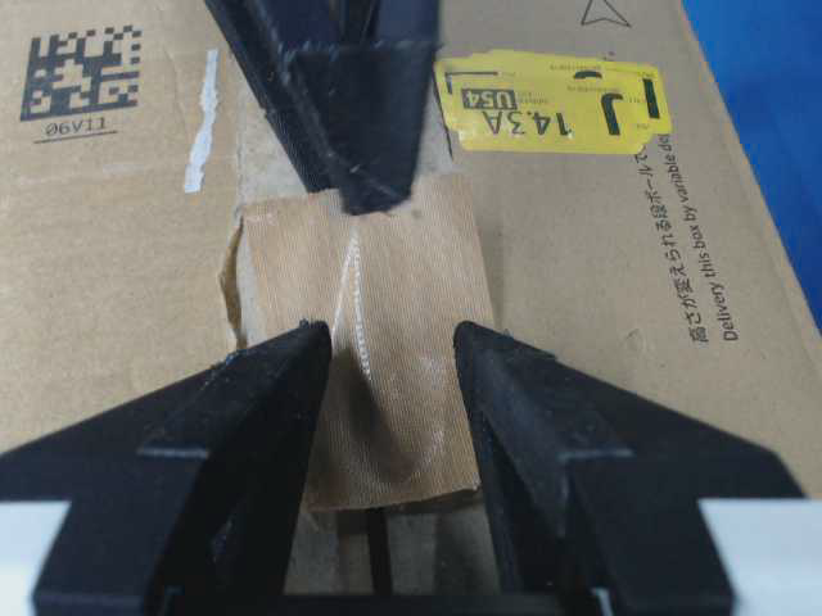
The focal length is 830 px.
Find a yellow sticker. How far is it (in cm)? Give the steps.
Position in the image: (551, 104)
Opposite edges: (440, 99), (666, 106)
Span in the image = sqrt((666 - 440)^2 + (106 - 99)^2) = 226 px
Physical span: about 5.7 cm
Distance = focal length * physical span / span in the image = 830 * 5.7 / 226 = 20.9 cm
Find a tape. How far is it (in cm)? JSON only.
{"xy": [385, 297], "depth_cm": 16.1}
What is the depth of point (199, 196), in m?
0.201
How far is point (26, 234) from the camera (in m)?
0.197
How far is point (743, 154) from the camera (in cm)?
20.3
